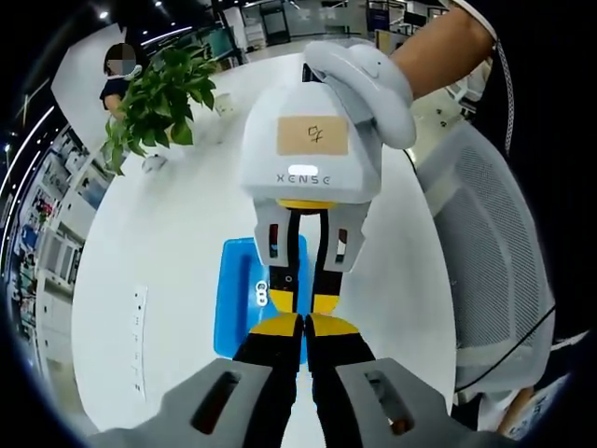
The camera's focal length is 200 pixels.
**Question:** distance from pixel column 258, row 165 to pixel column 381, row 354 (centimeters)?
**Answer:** Approximately 27.7 cm.

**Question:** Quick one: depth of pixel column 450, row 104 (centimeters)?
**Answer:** Approximately 167.4 cm.

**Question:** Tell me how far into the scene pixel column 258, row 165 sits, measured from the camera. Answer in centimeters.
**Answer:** Approximately 6.9 cm.

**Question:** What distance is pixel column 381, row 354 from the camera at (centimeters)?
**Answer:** Approximately 21.4 cm.

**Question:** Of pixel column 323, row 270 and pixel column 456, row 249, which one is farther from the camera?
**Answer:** Pixel column 456, row 249.

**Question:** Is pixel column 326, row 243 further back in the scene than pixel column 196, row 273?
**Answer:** No.

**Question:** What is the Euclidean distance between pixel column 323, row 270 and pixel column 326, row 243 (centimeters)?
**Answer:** Approximately 2.2 cm.

